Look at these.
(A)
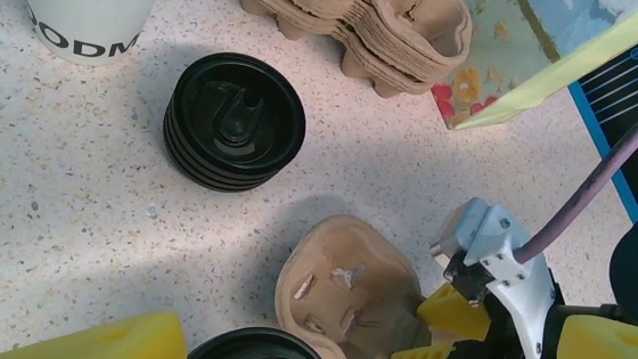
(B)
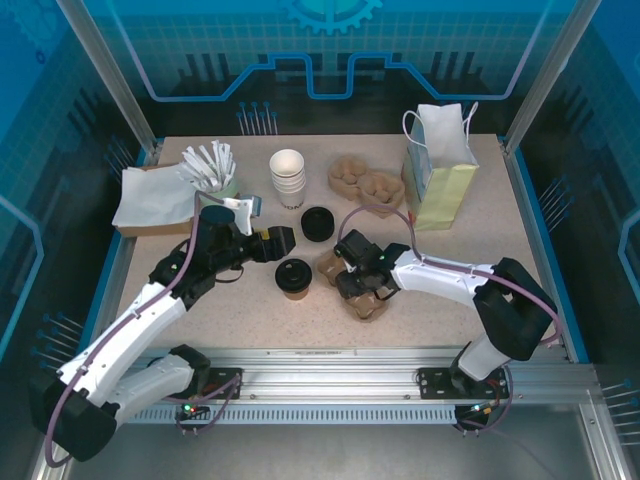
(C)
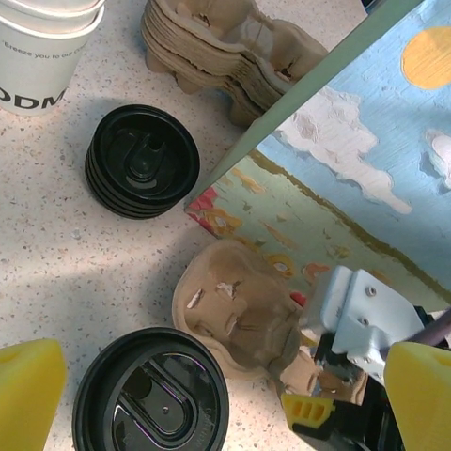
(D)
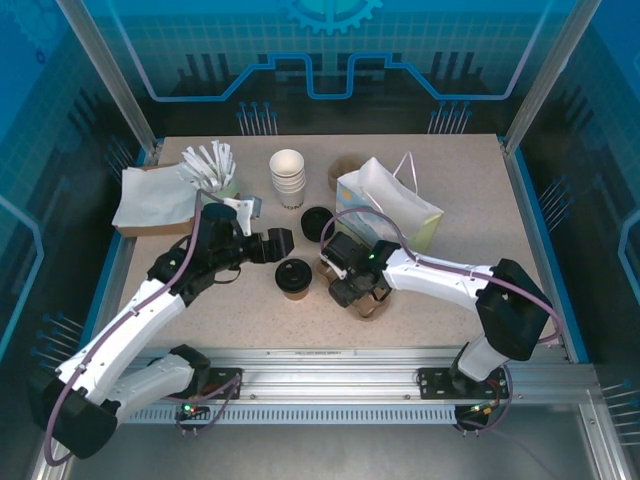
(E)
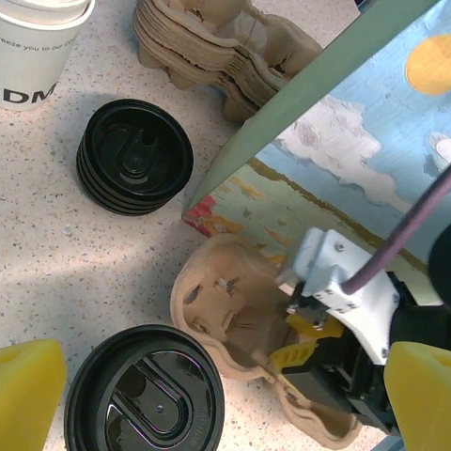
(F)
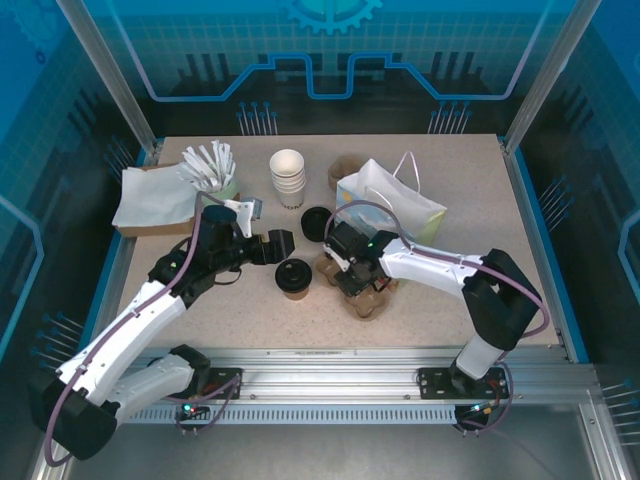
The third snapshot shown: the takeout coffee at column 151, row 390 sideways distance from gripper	left: 4 centimeters
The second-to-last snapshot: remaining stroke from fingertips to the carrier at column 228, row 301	21 centimeters
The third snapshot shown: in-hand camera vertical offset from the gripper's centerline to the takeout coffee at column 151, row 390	down: 9 centimeters
